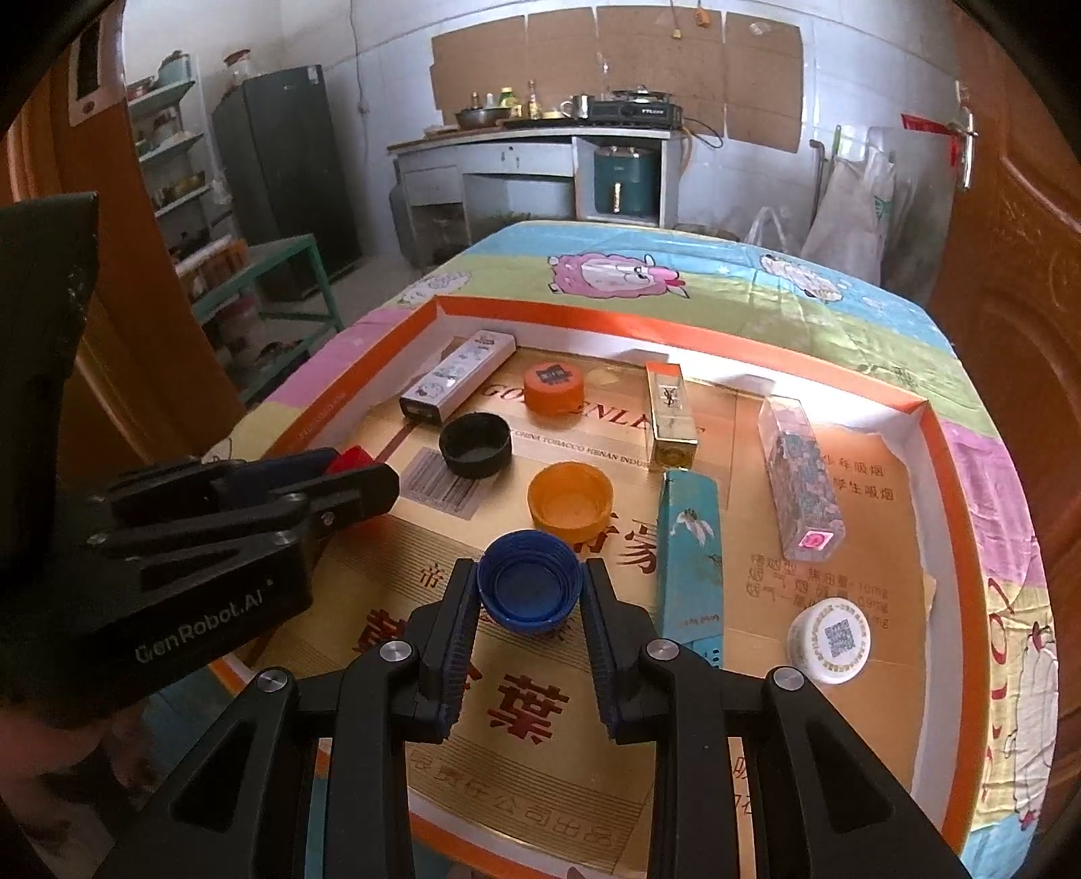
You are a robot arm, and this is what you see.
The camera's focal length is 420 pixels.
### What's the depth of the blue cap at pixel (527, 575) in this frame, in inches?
~4.6 inches.

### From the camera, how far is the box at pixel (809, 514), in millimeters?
~124 millimeters.

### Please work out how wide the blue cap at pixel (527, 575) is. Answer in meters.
~0.029 meters.

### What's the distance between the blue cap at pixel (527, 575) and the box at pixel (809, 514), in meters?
~0.100 meters.

